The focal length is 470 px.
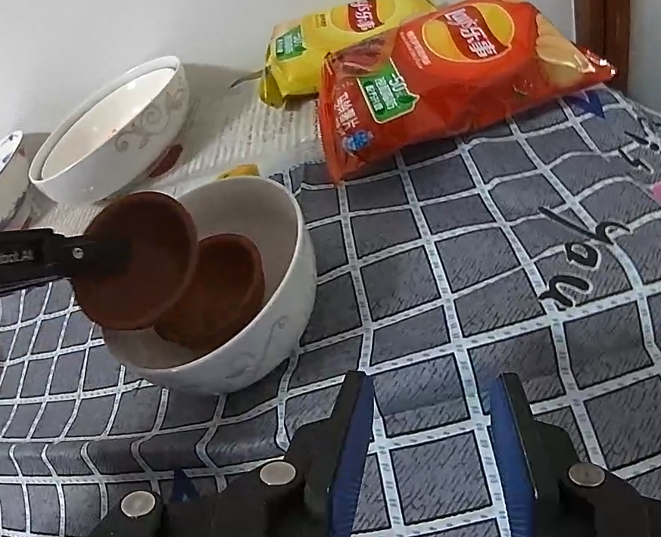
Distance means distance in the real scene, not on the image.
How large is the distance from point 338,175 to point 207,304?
11.3 cm

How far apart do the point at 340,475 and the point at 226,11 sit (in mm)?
505

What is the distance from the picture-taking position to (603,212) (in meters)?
0.21

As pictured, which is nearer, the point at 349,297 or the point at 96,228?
the point at 96,228

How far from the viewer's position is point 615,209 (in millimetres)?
207

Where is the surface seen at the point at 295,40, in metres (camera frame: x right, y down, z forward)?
(-0.039, -0.201, 0.382)

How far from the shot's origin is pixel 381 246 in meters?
0.26

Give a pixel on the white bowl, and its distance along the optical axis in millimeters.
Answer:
(272, 351), 205 millimeters

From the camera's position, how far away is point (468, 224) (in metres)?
0.25

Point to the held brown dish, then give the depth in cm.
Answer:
(139, 271), 22.0 cm

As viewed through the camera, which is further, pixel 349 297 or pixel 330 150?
pixel 330 150

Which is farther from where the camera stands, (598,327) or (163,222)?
(163,222)

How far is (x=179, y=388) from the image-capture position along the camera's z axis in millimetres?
200

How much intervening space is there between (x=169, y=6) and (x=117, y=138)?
0.648 ft

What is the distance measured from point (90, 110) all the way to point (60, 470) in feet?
1.34

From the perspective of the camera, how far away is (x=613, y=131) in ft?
0.85

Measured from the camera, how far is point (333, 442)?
0.292 feet

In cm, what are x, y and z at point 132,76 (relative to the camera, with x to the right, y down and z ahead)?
(-24.1, -21.8, 48.1)

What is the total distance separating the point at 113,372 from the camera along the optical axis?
282mm
